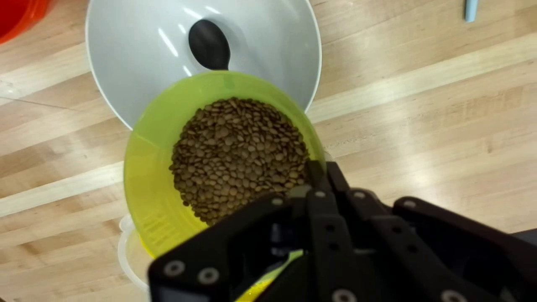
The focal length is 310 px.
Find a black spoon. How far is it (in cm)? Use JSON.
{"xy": [209, 44], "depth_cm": 27.7}
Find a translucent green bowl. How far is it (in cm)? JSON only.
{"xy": [145, 167], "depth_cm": 19.8}
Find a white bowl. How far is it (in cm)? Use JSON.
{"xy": [134, 54], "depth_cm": 26.2}
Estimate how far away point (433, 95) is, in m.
0.326
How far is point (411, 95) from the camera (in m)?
0.326
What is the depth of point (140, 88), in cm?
27.1
